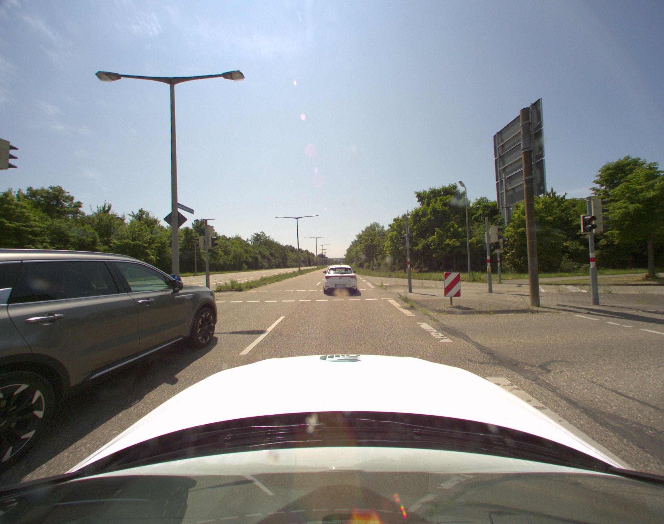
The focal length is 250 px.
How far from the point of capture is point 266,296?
38.4 feet

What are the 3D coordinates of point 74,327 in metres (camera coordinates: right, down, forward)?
(-2.52, 0.63, 2.39)

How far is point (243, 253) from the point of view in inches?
2507

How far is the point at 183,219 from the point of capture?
10.0 m

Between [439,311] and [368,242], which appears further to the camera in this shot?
[368,242]

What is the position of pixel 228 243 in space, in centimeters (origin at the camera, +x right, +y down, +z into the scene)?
(-2887, -461, 6652)

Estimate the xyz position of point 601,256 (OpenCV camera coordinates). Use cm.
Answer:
(2620, -38, 2457)

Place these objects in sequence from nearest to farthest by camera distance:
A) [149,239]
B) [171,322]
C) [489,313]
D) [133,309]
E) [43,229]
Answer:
1. [133,309]
2. [171,322]
3. [489,313]
4. [43,229]
5. [149,239]

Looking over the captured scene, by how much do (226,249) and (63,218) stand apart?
3020 cm

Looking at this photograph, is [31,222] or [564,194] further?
[564,194]

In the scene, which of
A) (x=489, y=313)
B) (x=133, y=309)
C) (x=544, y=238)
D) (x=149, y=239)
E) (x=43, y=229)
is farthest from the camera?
(x=149, y=239)

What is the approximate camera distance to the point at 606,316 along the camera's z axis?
255 inches

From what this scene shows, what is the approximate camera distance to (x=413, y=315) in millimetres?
6976

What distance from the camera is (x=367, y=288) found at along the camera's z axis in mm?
14522

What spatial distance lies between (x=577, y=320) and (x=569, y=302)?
336 cm

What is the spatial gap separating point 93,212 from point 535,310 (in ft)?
159

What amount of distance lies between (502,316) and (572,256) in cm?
2907

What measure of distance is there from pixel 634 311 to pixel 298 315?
9532mm

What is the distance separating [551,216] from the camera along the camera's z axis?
2392 cm

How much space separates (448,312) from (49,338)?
7.80m

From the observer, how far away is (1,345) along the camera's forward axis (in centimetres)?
186

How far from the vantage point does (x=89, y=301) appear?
2.66 m

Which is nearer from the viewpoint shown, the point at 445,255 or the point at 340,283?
the point at 340,283
